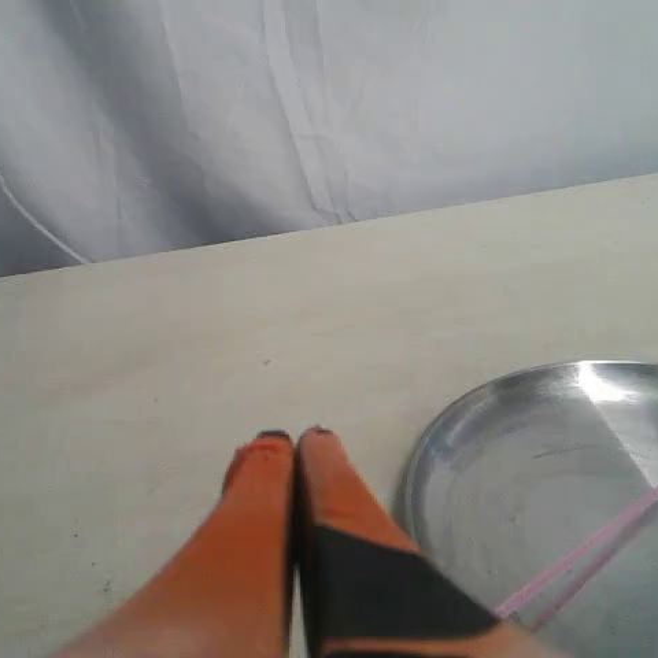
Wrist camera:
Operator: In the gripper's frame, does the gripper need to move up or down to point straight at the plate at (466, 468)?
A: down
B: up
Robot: A
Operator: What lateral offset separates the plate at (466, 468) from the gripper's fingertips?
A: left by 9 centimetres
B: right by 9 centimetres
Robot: B
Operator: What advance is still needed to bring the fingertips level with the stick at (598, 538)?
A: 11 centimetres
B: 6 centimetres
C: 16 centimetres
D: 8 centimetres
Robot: C
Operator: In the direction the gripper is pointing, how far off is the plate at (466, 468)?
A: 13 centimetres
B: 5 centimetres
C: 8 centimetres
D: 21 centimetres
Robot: D
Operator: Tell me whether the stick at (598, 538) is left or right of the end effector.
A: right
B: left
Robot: A
